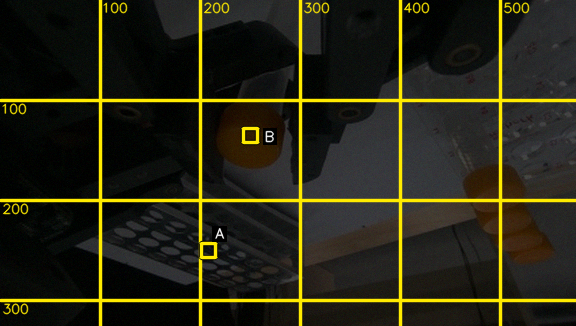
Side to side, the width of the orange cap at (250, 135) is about 1.9 centimetres.
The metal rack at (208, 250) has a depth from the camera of 28.5 centimetres.
